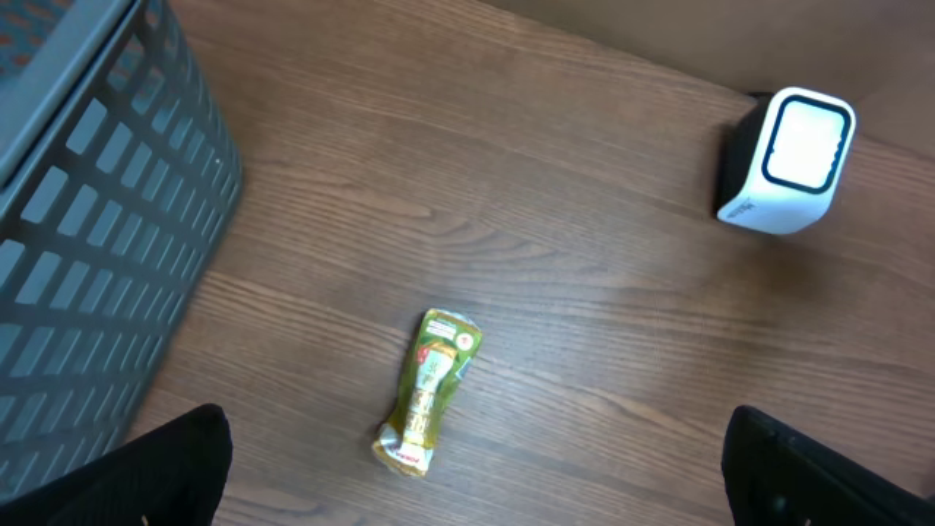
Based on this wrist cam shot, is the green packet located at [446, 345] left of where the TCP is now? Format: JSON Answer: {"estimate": true}
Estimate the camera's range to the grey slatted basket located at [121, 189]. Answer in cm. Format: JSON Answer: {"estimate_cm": 25.8}
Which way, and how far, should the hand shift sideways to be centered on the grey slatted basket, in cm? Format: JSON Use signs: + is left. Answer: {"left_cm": 19.1}
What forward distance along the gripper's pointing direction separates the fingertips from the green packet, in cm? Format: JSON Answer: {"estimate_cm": 25.6}
